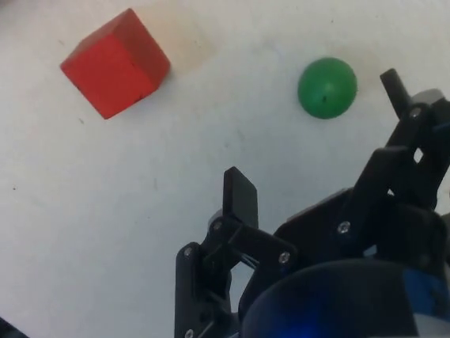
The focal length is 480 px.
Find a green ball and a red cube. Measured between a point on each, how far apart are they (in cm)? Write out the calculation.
Green ball: at (326, 88), depth ≈ 34.1 cm
Red cube: at (115, 64), depth ≈ 32.8 cm
Difference in the image plane ≈ 14.5 cm
Depth difference = 34.1 - 32.8 = 1.3 cm
Total distance = sqrt(difference in the image plane^2 + depth difference^2) = sqrt(14.5^2 + 1.3^2) = 14.6 cm
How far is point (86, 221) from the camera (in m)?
0.490
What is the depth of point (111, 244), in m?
0.508
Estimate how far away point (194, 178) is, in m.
0.447
